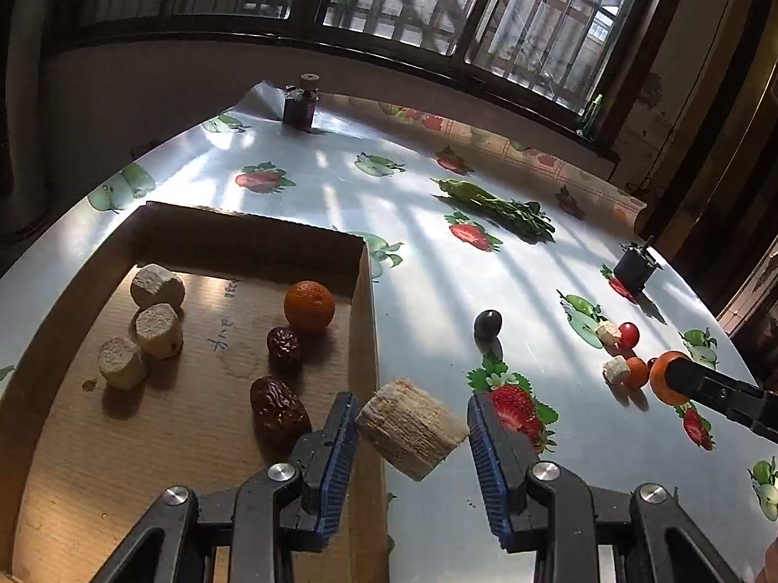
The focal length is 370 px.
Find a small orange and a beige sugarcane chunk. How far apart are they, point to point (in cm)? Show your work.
Small orange: at (308, 304), depth ≈ 22.7 cm
Beige sugarcane chunk: at (407, 424), depth ≈ 11.3 cm
Difference across the image ≈ 7.6 cm
Depth difference = 22.7 - 11.3 = 11.4 cm
Straight-line distance = √(difference across the image² + depth difference²) = √(7.6² + 11.4²) = 13.7 cm
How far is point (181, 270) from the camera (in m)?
0.241
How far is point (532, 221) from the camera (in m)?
0.498
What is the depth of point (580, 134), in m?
1.231
